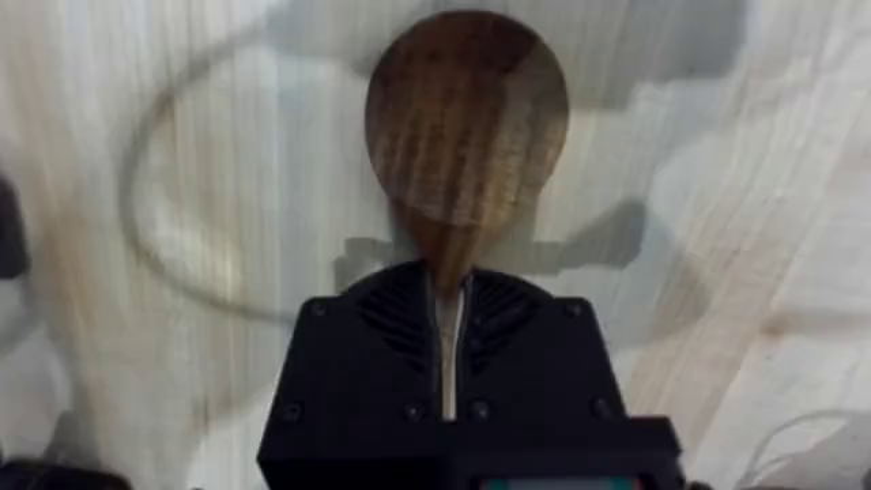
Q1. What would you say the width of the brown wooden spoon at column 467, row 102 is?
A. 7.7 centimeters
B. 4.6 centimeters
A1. A

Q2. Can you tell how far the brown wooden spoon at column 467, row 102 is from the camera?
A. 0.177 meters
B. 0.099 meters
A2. A

